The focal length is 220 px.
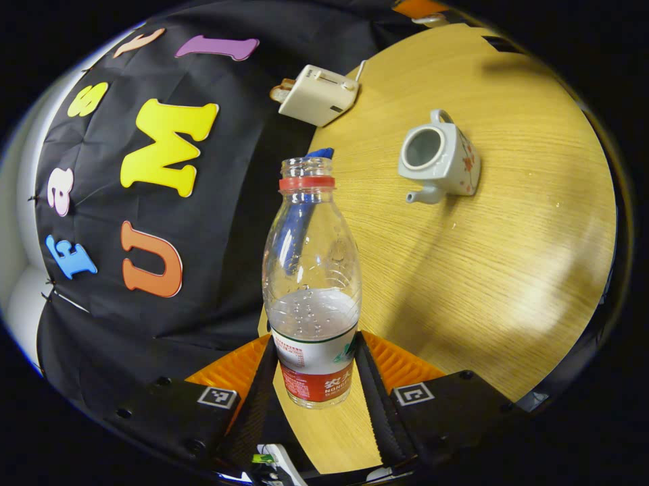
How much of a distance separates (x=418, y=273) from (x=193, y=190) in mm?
569

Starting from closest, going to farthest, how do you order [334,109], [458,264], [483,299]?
[483,299] < [458,264] < [334,109]

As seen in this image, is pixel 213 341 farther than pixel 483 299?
Yes

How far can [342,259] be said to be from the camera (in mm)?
106

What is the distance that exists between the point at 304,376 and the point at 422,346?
12.2 centimetres

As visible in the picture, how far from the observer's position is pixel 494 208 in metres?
0.139

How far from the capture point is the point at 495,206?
138 mm

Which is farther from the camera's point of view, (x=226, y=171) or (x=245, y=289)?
(x=245, y=289)

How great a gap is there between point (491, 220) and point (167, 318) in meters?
0.892

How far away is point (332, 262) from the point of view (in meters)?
0.103

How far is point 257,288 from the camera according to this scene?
651 millimetres

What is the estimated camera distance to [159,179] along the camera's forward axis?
445 mm

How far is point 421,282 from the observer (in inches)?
7.68

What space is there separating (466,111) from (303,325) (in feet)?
0.969

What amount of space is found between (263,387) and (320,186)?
0.119m

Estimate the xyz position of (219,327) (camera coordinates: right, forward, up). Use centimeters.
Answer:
(-38.1, 66.3, -35.0)

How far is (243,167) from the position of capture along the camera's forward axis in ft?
1.685

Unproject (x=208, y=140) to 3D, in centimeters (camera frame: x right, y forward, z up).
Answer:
(-30.5, 45.4, 31.5)

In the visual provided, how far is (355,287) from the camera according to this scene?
11.3 cm

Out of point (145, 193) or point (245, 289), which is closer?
point (145, 193)

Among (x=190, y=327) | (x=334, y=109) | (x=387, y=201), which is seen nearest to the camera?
(x=387, y=201)

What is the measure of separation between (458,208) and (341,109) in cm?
43.5

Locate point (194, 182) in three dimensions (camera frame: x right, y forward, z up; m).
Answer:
(-0.349, 0.486, 0.188)
